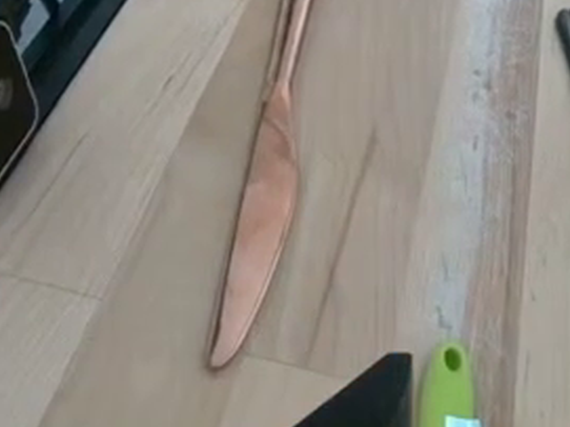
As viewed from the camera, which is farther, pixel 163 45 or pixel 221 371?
pixel 163 45

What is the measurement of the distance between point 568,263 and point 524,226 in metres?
0.024

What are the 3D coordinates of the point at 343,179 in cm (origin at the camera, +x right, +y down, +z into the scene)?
(2.4, -1.3, 27.0)

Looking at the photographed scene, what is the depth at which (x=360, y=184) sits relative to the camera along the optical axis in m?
0.270

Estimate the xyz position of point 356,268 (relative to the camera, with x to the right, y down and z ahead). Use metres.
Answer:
(0.026, 0.020, 0.247)

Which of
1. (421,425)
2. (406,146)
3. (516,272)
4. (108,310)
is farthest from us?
(406,146)

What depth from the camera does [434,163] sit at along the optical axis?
28.1cm

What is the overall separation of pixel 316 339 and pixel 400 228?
0.059m

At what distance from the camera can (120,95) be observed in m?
0.279

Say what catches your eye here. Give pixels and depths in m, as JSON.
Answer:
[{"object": "copper knife", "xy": [263, 154], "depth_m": 0.269}]

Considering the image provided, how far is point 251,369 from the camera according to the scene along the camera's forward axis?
0.220 m

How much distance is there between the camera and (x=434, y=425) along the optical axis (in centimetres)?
20.4

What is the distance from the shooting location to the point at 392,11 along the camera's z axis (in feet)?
1.098

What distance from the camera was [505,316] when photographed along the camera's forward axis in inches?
9.54

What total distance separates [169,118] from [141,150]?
18 millimetres

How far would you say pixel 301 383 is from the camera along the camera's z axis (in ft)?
0.718

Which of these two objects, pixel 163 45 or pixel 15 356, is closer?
pixel 15 356

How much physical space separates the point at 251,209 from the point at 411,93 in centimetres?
9.9
